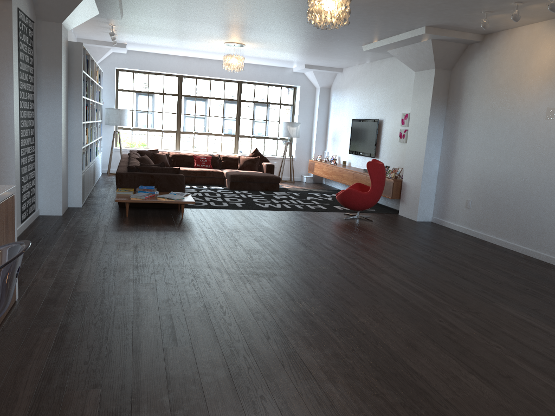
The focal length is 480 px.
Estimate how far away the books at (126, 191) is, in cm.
727.9
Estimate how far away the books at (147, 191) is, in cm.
742.7
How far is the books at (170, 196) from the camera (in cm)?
713.3
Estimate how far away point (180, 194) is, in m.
7.48
